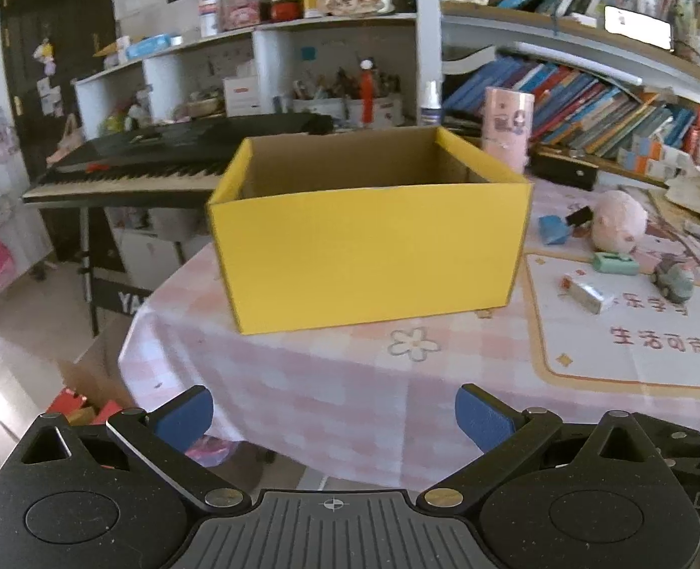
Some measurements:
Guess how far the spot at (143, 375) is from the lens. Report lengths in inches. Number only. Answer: 15.1
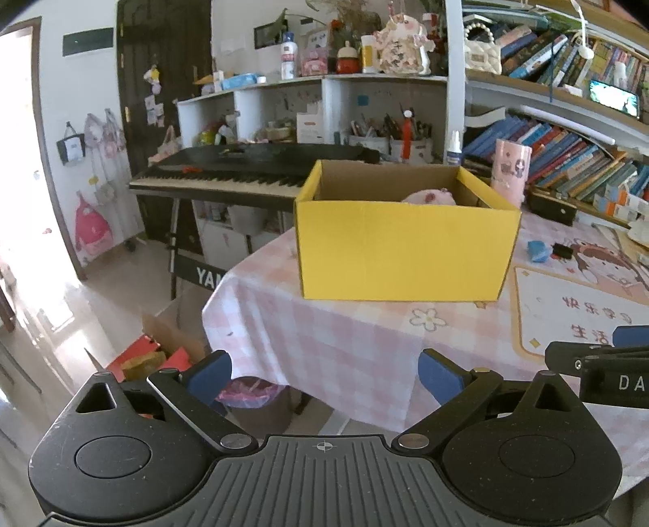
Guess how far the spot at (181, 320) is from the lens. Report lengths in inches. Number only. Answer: 51.6
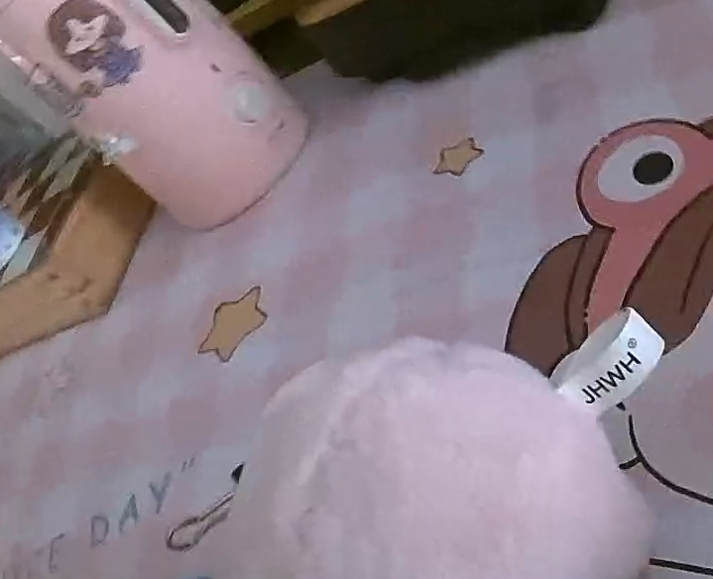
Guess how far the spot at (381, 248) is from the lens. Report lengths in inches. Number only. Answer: 10.8
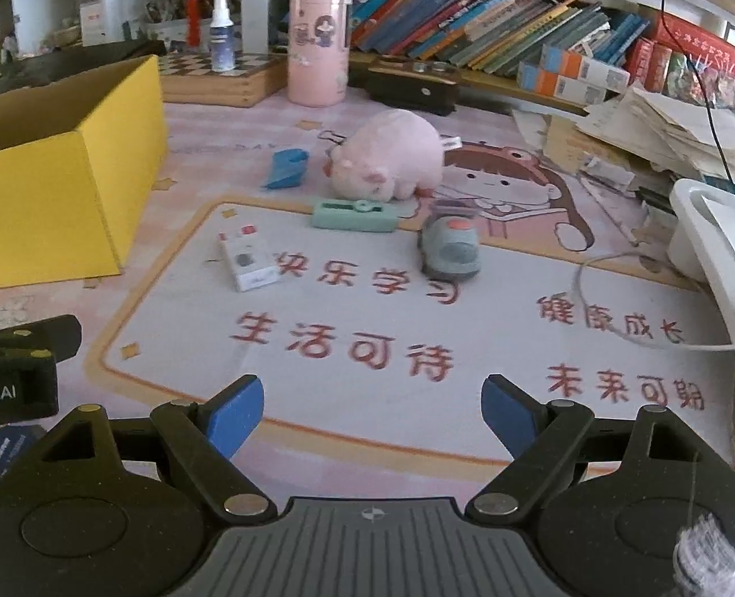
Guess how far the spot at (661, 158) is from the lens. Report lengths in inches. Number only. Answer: 17.6
